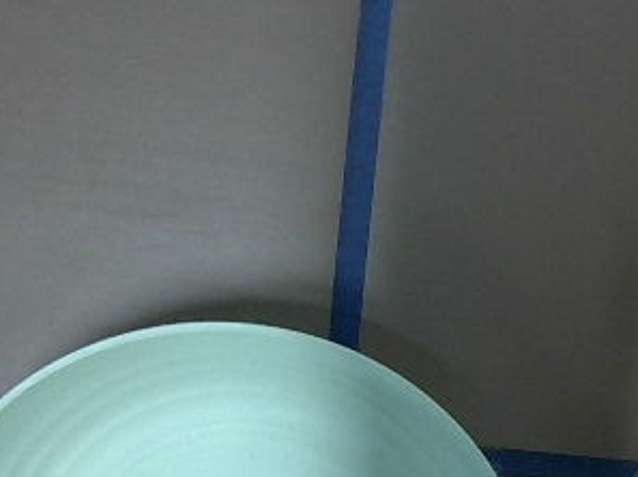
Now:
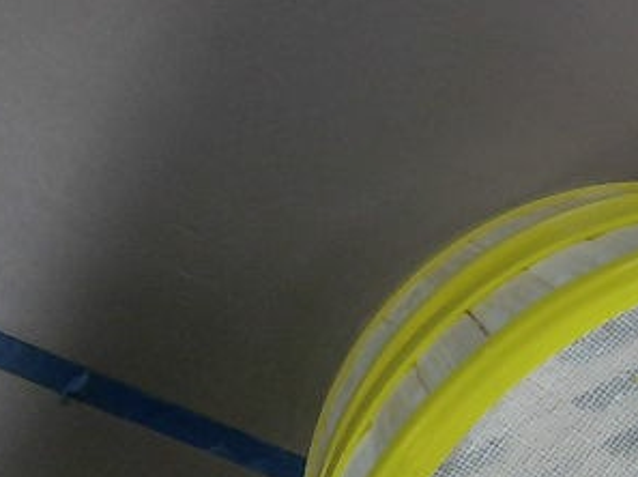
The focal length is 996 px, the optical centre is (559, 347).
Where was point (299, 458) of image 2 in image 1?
out of view
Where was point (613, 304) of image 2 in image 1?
out of view
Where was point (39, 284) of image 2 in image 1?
[588, 408]
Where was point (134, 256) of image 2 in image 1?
out of view
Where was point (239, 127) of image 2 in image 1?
out of view
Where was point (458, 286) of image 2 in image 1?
out of view
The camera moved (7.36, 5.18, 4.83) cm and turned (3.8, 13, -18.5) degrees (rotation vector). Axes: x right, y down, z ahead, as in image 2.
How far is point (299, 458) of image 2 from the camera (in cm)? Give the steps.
Match in image 1: out of view, so can't triangulate
Depth ≈ 31.8 cm
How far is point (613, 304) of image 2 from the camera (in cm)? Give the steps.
Match in image 1: out of view, so can't triangulate
Depth ≈ 19.8 cm
